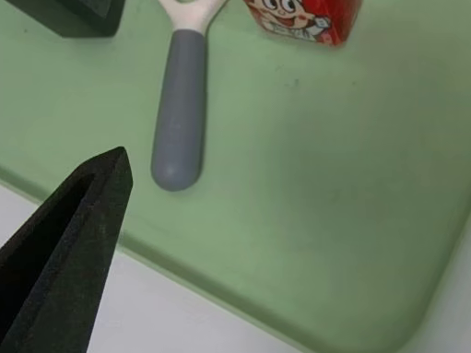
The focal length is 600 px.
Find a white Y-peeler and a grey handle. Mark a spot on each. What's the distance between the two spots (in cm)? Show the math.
White Y-peeler: pixel (179, 131), depth ≈ 29.8 cm
Grey handle: pixel (183, 85), depth ≈ 30.5 cm
Offset across the image ≈ 2.4 cm
Depth offset = 30.5 - 29.8 = 0.7 cm
Distance = √(offset across the image² + depth offset²) = √(2.4² + 0.7²) = 2.5 cm
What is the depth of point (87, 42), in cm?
35.0
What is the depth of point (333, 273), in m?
0.28
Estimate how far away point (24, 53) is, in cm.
36.2
